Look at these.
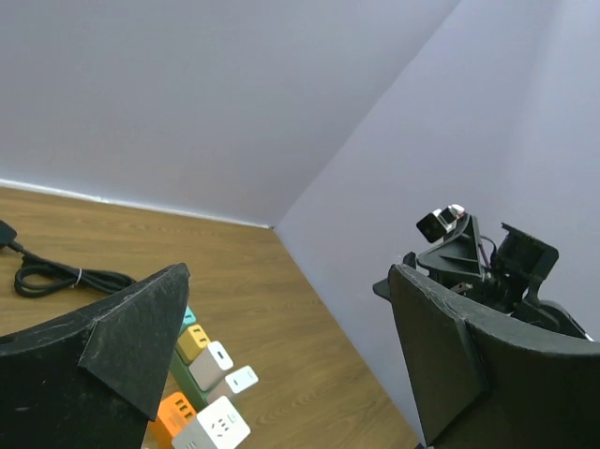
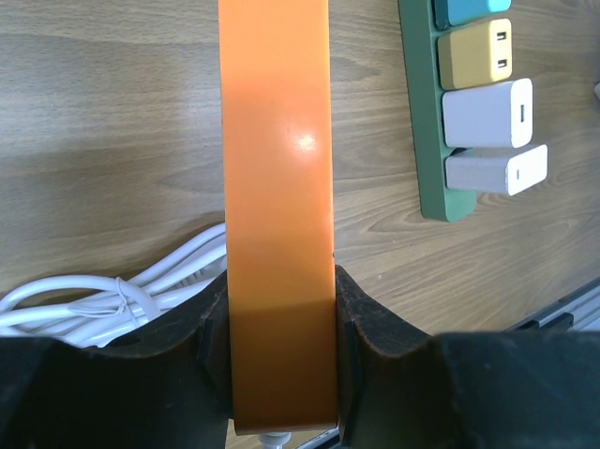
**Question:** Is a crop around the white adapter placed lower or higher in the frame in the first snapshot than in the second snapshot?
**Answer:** lower

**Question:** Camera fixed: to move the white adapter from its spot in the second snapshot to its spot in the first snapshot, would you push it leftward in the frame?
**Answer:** yes

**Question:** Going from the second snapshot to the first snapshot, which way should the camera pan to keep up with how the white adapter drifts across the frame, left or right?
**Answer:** left

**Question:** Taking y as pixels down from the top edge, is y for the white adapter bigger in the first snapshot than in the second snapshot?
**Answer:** yes

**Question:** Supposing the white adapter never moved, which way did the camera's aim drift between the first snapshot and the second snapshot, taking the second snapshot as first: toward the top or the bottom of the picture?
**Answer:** the top

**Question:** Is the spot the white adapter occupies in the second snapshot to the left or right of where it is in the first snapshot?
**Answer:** right

